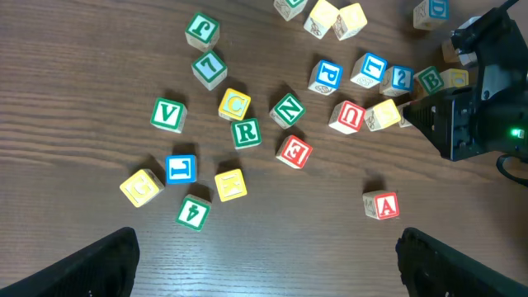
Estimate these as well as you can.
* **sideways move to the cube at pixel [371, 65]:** 13 centimeters right
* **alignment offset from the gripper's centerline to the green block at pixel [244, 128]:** 2 centimeters left, then 4 centimeters down
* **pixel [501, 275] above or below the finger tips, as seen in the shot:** below
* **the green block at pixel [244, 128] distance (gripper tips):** 22 centimeters
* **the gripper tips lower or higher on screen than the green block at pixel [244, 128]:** lower
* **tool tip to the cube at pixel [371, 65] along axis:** 28 centimeters
